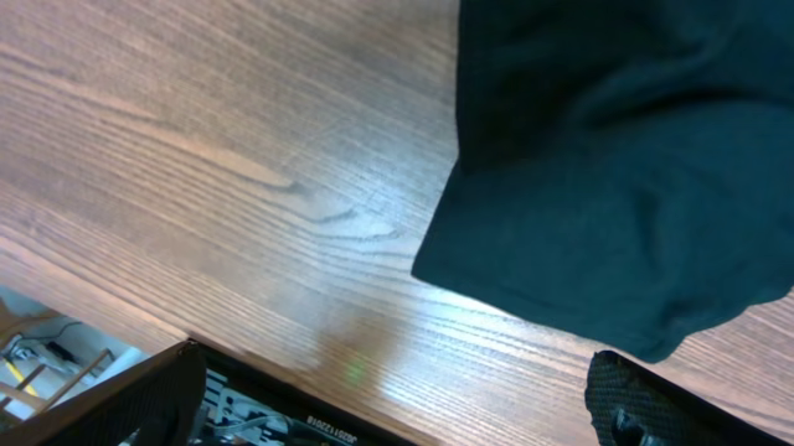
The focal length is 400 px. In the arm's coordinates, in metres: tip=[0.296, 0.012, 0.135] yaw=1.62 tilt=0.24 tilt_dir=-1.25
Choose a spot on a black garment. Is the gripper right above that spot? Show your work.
Black garment: pixel (613, 224)
Spot straight below the gripper: (460, 159)
Gap right in the image ≈ 0.084 m
Gap up in the image ≈ -0.028 m
Image right, in the arm's axes = (cos(yaw), sin(yaw)) = (cos(1.62), sin(1.62)) = (-0.049, 0.999)
Image up, in the arm's axes = (-sin(yaw), cos(yaw)) = (-0.999, -0.049)
Move = gap right × image right + gap up × image up = 0.084 × (-0.049, 0.999) + (-0.028) × (-0.999, -0.049) = (0.024, 0.085) m
Goal = tip + move = (0.296, 0.012) + (0.024, 0.085) = (0.320, 0.097) m
Length of the move = √(0.024² + 0.085²) = 0.088 m
Lined up (within 0.02 m)? 0.088 ≥ 0.02, so no
